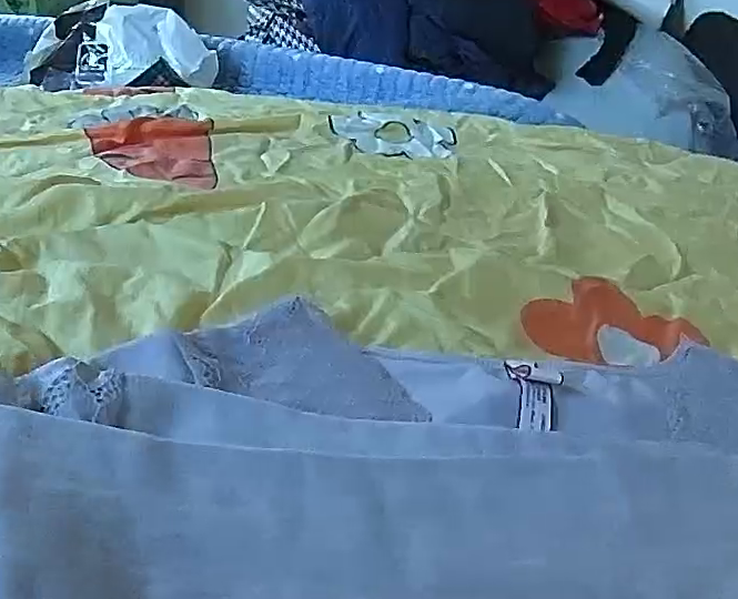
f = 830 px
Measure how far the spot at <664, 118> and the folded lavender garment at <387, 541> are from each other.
152.2 cm
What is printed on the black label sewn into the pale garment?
The label is white, not black.
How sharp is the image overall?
It is somewhat soft and smeary, with fine details such as the small print unreadable.
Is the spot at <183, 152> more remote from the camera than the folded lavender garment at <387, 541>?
yes
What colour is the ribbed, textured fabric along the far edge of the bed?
Light blue
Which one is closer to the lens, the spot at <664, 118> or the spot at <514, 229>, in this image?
the spot at <514, 229>
